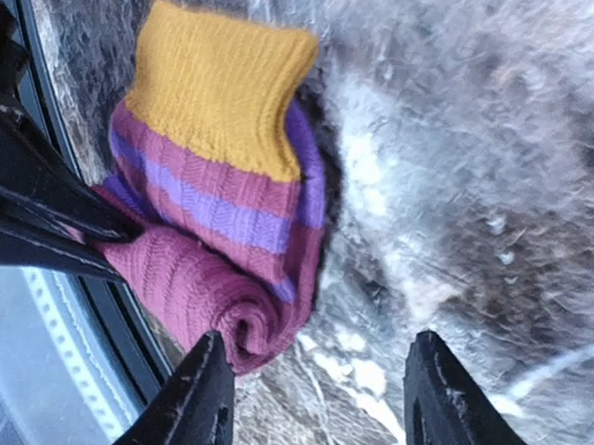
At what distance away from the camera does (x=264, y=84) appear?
0.09 metres

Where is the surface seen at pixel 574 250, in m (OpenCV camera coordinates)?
(0.065, 0.007, 0.082)

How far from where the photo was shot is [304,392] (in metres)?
0.14

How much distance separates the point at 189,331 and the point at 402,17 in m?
0.10

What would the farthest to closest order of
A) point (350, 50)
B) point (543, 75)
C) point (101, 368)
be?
point (101, 368), point (350, 50), point (543, 75)

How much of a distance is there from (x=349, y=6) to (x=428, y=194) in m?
0.05

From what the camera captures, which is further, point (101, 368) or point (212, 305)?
point (101, 368)

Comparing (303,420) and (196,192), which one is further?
(303,420)

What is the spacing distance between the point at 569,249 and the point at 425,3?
0.222ft

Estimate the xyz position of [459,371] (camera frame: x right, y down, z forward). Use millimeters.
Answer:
(26, 25, 61)

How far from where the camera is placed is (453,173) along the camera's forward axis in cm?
9.3

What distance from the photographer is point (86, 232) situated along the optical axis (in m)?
0.11

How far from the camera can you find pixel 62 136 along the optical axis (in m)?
0.18

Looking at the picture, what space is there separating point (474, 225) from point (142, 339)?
16.0 cm

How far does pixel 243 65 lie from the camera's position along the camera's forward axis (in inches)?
3.82

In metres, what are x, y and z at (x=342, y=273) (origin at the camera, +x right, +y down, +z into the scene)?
(0.013, 0.015, 0.116)

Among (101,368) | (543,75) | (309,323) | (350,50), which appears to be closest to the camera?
(543,75)

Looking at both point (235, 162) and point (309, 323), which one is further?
point (309, 323)

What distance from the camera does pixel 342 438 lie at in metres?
0.14

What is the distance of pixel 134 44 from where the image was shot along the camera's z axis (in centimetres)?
13.6

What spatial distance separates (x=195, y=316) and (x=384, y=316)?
5.2 cm

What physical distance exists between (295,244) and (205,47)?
5.9cm

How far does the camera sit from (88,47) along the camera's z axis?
15.2 centimetres
